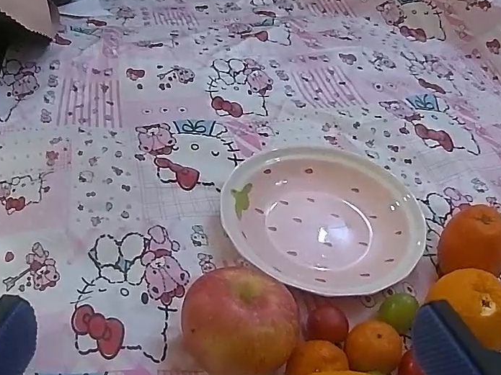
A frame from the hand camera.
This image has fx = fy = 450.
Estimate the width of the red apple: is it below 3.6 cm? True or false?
false
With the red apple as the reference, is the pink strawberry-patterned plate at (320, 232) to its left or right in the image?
right
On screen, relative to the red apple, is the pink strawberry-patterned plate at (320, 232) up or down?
up
